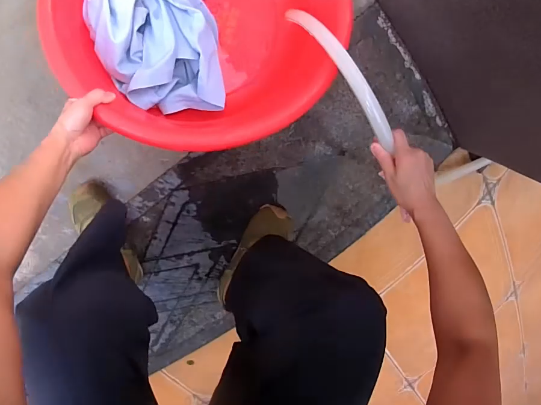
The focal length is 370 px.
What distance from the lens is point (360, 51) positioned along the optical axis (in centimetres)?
69.2

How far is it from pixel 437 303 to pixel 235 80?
490 millimetres

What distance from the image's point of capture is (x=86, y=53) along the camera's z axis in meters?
0.501

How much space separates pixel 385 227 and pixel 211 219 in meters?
0.420

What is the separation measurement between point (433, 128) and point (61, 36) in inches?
31.08

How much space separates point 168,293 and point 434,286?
22.66 inches

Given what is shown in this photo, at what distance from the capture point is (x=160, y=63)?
525 mm

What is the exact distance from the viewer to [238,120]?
0.561 metres

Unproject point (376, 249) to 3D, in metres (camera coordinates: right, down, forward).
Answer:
(0.259, 0.117, 0.867)

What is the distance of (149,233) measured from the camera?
2.407 ft

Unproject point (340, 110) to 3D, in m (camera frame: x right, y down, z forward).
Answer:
(0.146, -0.182, 0.729)

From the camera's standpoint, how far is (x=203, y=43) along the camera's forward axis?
542 mm

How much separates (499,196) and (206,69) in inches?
34.89

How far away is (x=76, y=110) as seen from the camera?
415 millimetres

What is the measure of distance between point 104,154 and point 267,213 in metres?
0.345

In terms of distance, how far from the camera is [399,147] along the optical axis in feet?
1.610

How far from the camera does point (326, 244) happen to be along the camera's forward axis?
0.827 m

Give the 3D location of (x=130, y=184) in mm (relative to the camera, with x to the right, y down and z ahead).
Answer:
(-275, -33, 691)
